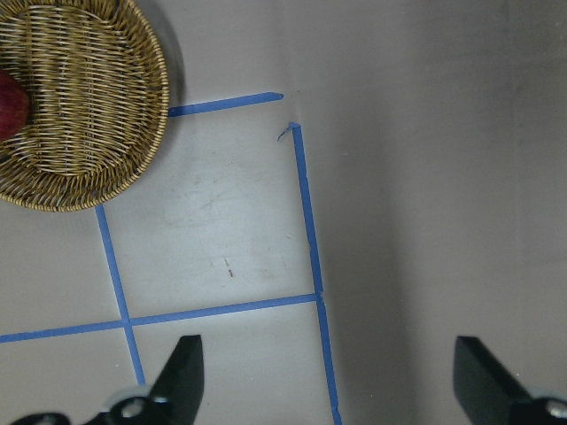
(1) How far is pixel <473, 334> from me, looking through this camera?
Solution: Roughly 51.1 centimetres
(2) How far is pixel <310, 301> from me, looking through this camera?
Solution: Roughly 50.1 centimetres
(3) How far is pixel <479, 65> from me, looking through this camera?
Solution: Roughly 43.7 centimetres
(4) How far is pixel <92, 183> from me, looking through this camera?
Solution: Roughly 45.2 centimetres
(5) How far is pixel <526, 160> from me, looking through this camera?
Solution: Roughly 46.1 centimetres
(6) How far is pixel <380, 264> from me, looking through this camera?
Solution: Roughly 48.9 centimetres
